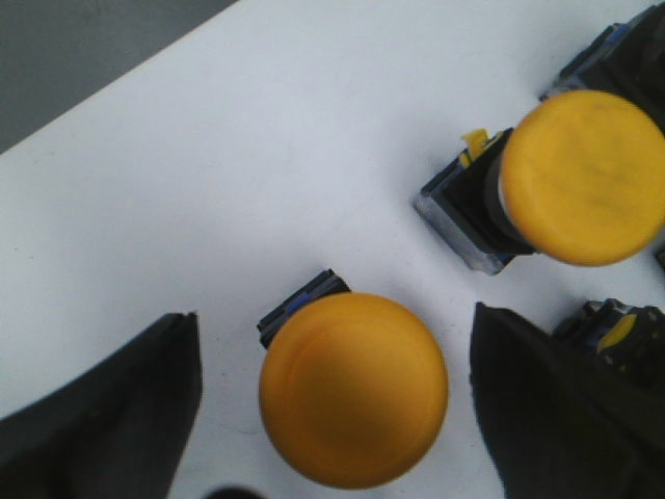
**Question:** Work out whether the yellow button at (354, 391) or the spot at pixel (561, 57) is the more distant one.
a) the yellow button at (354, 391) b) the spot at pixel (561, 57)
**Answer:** b

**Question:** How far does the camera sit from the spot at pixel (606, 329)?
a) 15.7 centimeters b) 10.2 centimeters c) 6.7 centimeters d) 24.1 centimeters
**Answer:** a

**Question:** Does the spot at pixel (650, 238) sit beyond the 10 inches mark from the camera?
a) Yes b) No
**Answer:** b

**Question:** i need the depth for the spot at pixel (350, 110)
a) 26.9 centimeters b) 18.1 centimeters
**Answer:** b

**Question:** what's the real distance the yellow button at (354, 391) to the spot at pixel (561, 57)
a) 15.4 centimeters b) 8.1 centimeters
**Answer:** a

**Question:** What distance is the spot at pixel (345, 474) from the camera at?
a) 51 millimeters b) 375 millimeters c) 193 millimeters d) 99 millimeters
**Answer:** d

